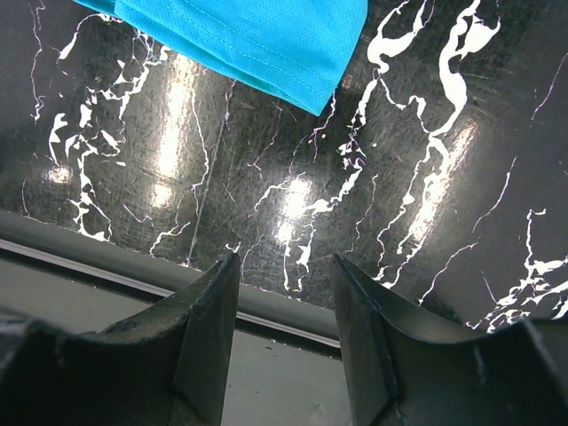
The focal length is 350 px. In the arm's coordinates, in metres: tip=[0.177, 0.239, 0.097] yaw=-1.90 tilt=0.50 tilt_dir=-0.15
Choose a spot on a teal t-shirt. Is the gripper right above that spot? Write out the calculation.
Teal t-shirt: at (288, 48)
Spot straight below the gripper: (297, 197)
Gap right in the image ≈ -0.004 m
Gap up in the image ≈ 0.089 m
Image right, in the arm's axes = (cos(yaw), sin(yaw)) = (cos(-1.90), sin(-1.90)) = (-0.323, -0.946)
Image up, in the arm's axes = (-sin(yaw), cos(yaw)) = (0.946, -0.323)
Move = gap right × image right + gap up × image up = -0.004 × (-0.323, -0.946) + 0.089 × (0.946, -0.323) = (0.085, -0.025) m
Goal = tip + move = (0.177, 0.239) + (0.085, -0.025) = (0.262, 0.214) m
Length of the move = √(0.085² + (-0.025)²) = 0.089 m
Lined up (within 0.02 m)? 0.089 ≥ 0.02, so no
